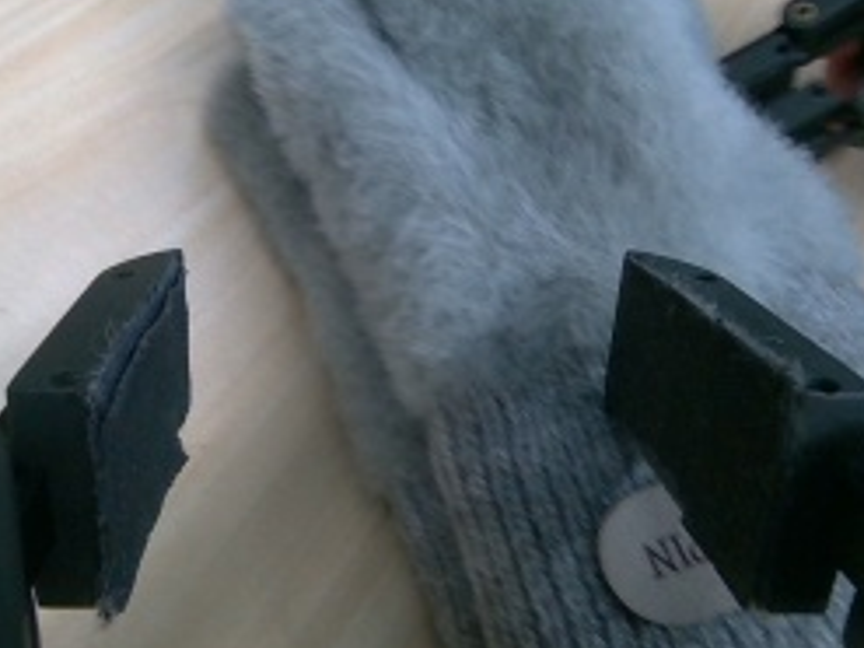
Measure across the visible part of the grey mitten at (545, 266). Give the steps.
True span ~ 10.7 cm
Endpoints: (329, 364), (795, 154)
Span in the image = sqrt((795 - 329)**2 + (364 - 154)**2) = 511 px
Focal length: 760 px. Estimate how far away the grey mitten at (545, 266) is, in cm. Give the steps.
Distance = focal length * true span / span in the image = 760 * 10.7 / 511 = 15.9 cm
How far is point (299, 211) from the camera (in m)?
0.18
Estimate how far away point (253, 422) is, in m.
0.16
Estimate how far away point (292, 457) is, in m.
0.16
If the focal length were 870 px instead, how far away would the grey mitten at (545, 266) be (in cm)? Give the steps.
Distance = focal length * true span / span in the image = 870 * 10.7 / 511 = 18.2 cm
